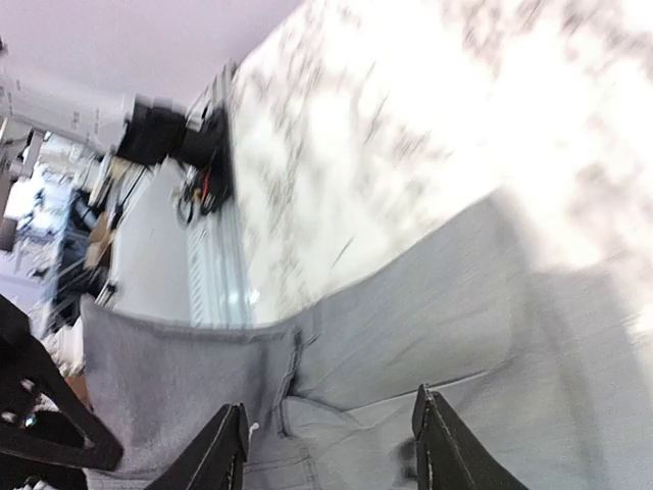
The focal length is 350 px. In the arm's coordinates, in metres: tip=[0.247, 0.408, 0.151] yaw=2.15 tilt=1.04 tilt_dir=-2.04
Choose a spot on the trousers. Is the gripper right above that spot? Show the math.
Trousers: pixel (331, 449)
Going straight down, the gripper lands at: (466, 390)
Gap right in the picture ≈ -0.110 m
Gap up in the picture ≈ -0.045 m
Picture right, in the arm's axes = (cos(yaw), sin(yaw)) = (cos(2.15), sin(2.15)) = (-0.547, 0.837)
Picture up, in the arm's axes = (-sin(yaw), cos(yaw)) = (-0.837, -0.547)
Move = gap right * picture right + gap up * picture up = -0.110 * (-0.547, 0.837) + (-0.045) * (-0.837, -0.547) = (0.098, -0.067) m
New position = tip + move = (0.247, 0.408) + (0.098, -0.067) = (0.345, 0.341) m
Distance to move = sqrt(0.098^2 + (-0.067)^2) = 0.119 m
Lined up (within 0.02 m)? 0.119 >= 0.02, so no
